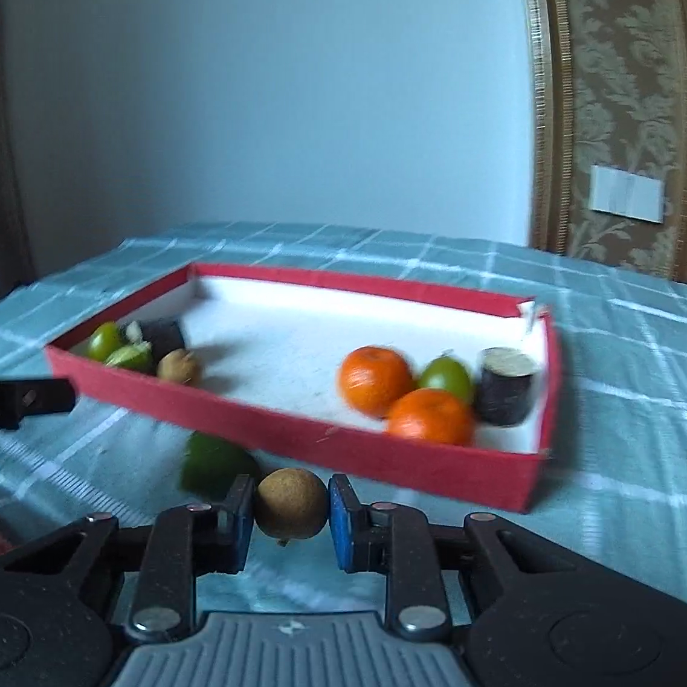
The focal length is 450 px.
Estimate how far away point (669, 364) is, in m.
0.28
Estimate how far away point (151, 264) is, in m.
0.56
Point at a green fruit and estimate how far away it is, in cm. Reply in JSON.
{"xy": [447, 374], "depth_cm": 23.1}
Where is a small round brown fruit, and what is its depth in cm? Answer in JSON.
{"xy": [293, 497], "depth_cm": 11.7}
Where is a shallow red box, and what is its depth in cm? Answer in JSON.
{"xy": [256, 322], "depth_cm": 36.3}
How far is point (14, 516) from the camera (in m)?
0.19
